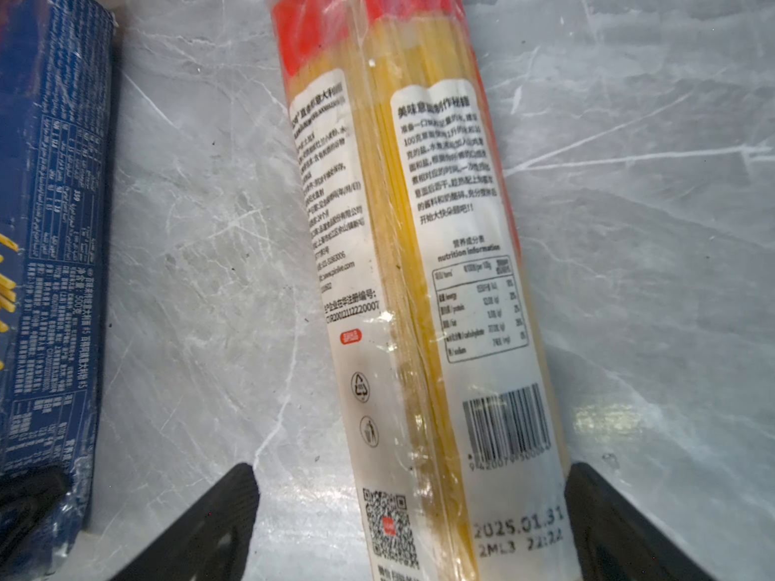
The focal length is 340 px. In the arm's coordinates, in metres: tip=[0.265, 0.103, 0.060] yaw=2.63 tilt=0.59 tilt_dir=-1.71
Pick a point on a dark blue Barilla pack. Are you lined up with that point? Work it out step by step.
Dark blue Barilla pack: at (30, 71)
Going straight down, the gripper lands at: (424, 455)
Error right in the picture ≈ -0.192 m
Error up in the picture ≈ 0.154 m
Picture right, in the arm's axes = (cos(yaw), sin(yaw)) = (cos(2.63), sin(2.63)) = (-0.872, 0.490)
Picture up, in the arm's axes = (-sin(yaw), cos(yaw)) = (-0.490, -0.872)
Move = error right × picture right + error up × picture up = -0.192 × (-0.872, 0.490) + 0.154 × (-0.490, -0.872) = (0.092, -0.228) m
Target = tip + move = (0.265, 0.103) + (0.092, -0.228) = (0.357, -0.125) m
Distance to move = √(0.092² + (-0.228)²) = 0.246 m
Lined up (within 0.02 m)? 0.246 ≥ 0.02, so no
